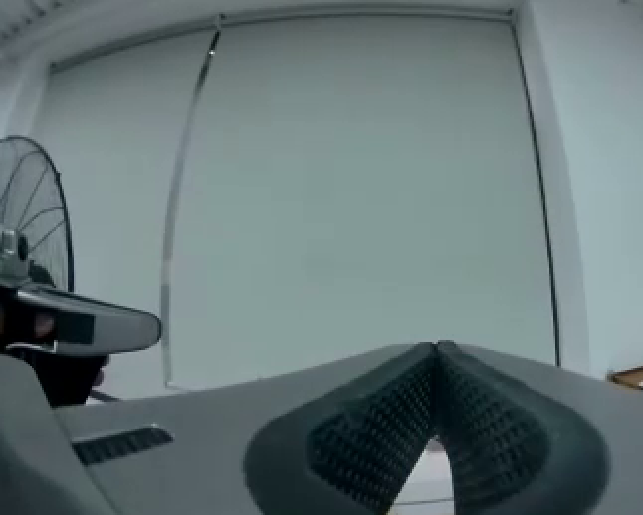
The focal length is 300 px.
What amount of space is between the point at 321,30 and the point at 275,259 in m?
1.385

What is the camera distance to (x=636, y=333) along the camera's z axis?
2.785 feet

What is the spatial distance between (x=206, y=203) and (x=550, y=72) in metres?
1.914

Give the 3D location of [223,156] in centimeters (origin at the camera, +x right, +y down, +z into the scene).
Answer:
(-54.5, -52.1, 164.3)

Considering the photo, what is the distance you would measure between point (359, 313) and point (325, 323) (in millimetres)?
159

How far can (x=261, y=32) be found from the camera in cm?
169.7

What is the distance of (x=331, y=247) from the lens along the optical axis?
1447 millimetres

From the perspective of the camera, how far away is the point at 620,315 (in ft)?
2.869

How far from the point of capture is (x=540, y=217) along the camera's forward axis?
1.205 meters

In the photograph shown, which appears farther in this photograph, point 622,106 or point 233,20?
point 233,20

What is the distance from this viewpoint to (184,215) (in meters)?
1.668

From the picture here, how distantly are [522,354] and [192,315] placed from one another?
1.595 m

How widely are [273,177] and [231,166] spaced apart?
25.8 centimetres

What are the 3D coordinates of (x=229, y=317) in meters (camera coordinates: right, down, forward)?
(-0.441, 0.287, 1.548)

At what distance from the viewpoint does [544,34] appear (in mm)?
1028

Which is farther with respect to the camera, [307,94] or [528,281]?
[307,94]

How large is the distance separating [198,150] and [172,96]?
0.488 meters

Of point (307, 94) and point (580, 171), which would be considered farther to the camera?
point (307, 94)

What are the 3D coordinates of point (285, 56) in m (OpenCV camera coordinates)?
(-0.286, -1.165, 1.628)

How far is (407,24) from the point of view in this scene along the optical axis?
1468 millimetres

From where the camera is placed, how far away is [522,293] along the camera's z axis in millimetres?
1207
